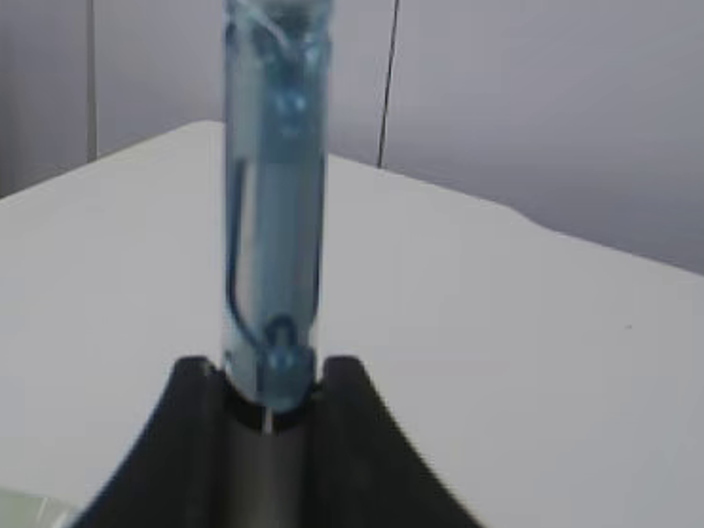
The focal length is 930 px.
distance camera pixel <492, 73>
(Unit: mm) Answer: 986 millimetres
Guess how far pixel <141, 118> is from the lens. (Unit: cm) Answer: 126.5 centimetres
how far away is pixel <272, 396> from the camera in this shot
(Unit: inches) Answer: 4.3 inches
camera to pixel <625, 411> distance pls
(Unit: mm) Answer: 676 millimetres
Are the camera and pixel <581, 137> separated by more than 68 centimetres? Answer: yes
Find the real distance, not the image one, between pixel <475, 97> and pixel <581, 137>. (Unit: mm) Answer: 119 millimetres
